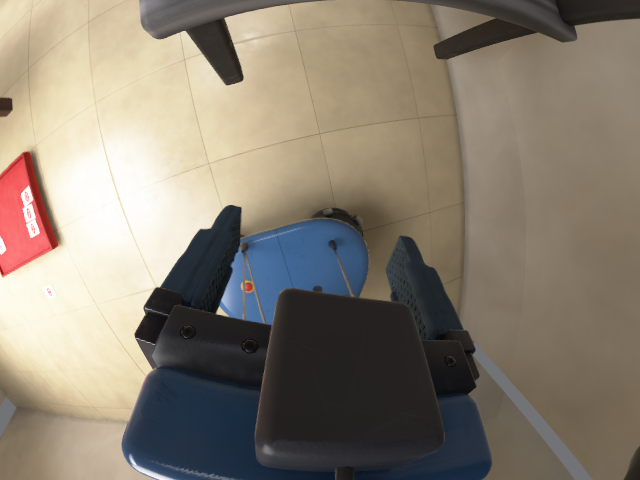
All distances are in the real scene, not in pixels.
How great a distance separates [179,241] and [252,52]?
32.59 inches

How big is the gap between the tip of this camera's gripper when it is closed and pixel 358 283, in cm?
79.0

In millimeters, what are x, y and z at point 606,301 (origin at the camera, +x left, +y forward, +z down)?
(-930, 463, 200)

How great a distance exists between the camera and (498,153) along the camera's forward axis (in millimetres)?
867

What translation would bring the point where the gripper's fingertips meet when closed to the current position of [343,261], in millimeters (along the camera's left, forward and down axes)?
(-80, 719, 72)

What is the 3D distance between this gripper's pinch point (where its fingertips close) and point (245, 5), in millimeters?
244

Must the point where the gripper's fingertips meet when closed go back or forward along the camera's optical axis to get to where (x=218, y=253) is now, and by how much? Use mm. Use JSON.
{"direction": "back", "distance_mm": 50}

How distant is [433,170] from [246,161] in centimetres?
82.7

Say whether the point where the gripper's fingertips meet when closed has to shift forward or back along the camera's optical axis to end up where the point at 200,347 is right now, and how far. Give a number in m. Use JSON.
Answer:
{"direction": "back", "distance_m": 0.099}

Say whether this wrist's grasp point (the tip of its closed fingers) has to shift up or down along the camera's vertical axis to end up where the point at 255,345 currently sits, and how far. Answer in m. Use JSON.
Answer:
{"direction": "down", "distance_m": 0.028}

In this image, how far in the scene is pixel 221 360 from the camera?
58 millimetres

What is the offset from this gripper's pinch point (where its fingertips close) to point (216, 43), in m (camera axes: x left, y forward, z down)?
(0.151, 0.129, -0.288)

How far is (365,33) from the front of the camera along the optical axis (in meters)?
0.844

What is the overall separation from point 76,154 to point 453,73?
1.754 meters

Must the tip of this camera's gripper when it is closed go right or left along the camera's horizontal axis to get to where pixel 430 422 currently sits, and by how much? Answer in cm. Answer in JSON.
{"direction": "right", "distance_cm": 1.9}

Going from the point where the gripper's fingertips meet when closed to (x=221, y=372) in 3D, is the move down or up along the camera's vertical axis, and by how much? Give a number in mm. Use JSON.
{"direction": "down", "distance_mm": 32}

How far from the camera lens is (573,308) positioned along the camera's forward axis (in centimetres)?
61.6

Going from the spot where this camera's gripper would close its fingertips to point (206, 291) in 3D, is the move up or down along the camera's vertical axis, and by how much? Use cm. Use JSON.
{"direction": "down", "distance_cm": 2.0}

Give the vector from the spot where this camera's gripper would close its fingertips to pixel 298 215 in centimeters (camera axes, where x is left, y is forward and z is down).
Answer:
(8.7, 91.4, -10.1)

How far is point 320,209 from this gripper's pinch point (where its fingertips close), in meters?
0.932
